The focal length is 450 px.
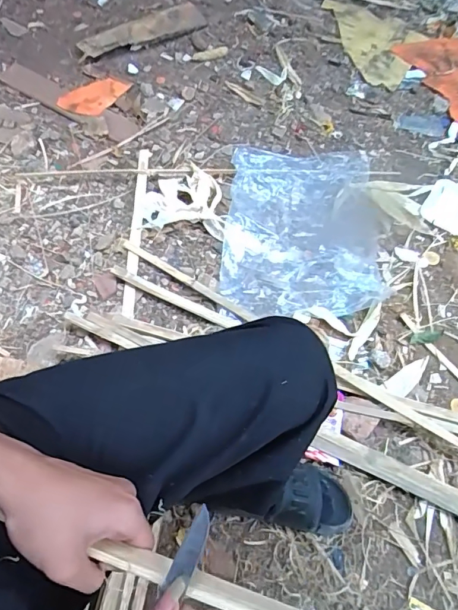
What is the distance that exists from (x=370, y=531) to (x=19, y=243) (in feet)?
3.075

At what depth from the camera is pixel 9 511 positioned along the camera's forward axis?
0.967ft

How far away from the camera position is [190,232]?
1.071 meters

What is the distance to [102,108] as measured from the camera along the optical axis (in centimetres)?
129.5

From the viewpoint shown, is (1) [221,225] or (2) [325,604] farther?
(1) [221,225]

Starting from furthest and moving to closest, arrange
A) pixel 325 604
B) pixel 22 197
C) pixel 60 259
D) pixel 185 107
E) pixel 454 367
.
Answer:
1. pixel 185 107
2. pixel 22 197
3. pixel 60 259
4. pixel 454 367
5. pixel 325 604

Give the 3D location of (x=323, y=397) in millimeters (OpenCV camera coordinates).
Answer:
(80, 79, 377)

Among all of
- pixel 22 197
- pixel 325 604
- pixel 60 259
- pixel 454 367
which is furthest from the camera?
pixel 22 197

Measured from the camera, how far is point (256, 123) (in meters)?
1.299

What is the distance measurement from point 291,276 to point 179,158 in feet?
1.596

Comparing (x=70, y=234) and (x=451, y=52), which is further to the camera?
(x=451, y=52)

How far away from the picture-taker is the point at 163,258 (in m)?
1.035

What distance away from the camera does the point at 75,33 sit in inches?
57.40

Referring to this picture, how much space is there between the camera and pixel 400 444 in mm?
830

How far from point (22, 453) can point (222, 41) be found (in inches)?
60.13

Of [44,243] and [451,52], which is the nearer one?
[44,243]

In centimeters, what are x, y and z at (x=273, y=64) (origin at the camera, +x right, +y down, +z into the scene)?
(14.0, -75.4, 143.5)

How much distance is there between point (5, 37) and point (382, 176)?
125.4 centimetres

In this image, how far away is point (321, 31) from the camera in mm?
1507

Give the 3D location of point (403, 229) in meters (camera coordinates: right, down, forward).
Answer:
(0.423, -0.183, 1.095)

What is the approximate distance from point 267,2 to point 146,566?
1807 millimetres

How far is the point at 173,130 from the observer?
1.273 meters

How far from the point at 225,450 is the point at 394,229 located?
889mm
